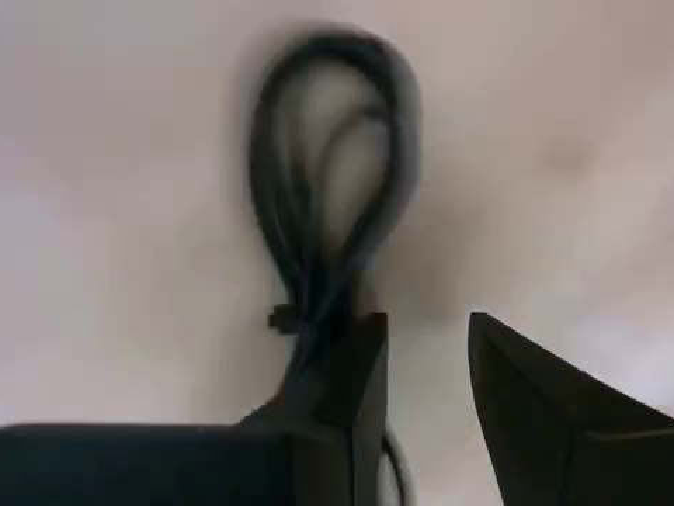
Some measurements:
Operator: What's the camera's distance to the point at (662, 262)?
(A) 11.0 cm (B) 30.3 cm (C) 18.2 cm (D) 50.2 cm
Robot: A
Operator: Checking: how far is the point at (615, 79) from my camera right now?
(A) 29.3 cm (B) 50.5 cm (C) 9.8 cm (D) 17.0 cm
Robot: C
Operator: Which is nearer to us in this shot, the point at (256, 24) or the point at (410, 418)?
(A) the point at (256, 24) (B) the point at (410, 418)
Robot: A
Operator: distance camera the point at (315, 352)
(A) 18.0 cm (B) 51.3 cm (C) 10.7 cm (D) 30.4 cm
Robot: C
